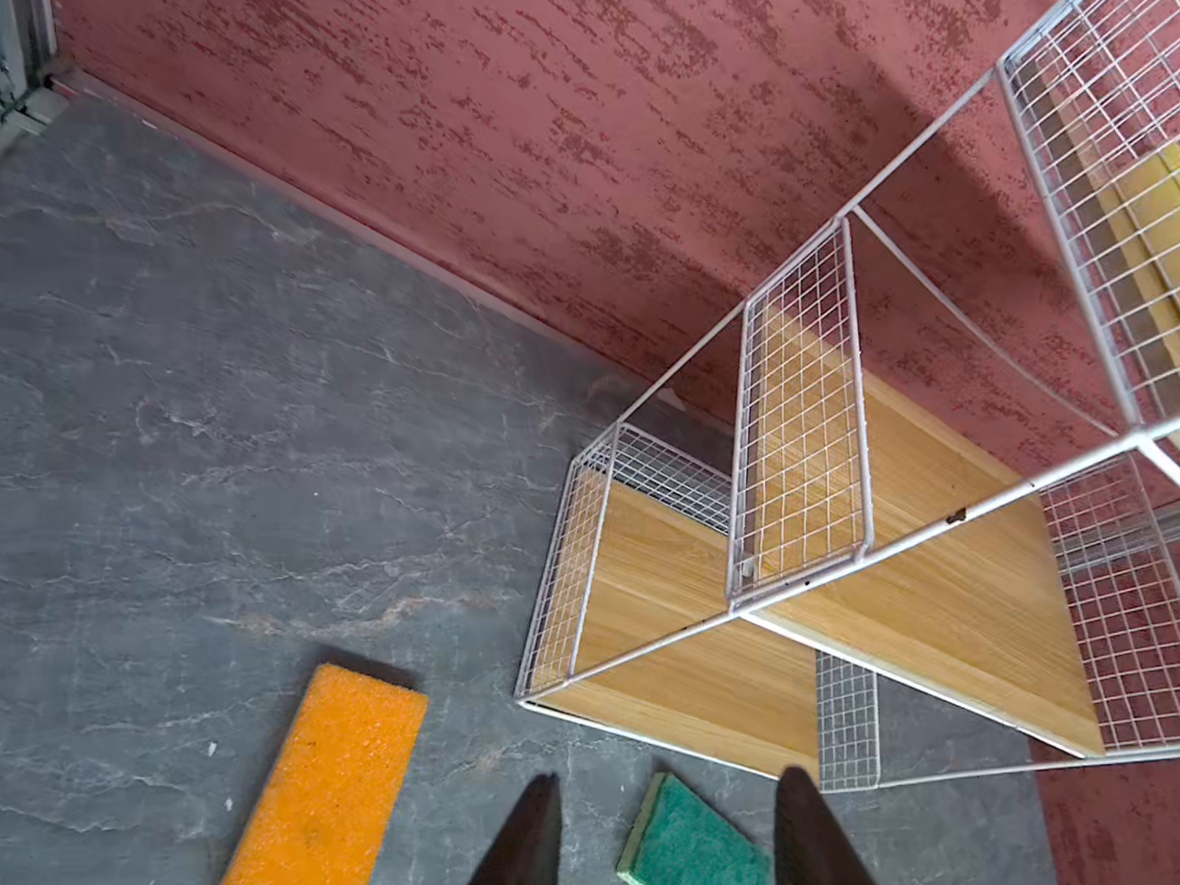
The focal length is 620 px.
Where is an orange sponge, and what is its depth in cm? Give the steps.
Position in the image: (311, 843)
Endpoints: (266, 785), (386, 826)
Size in pixels = √((386 − 266)² + (826 − 785)²) = 127 px
Actual size ≈ 6.7 cm
Distance = focal length × actual size / size in pixels = 620 × 6.7 / 127 = 32.7 cm
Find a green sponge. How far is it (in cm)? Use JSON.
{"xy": [689, 858], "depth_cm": 45.3}
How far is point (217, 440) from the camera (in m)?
0.401
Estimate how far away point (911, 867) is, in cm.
60.4
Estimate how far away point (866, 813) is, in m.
0.598
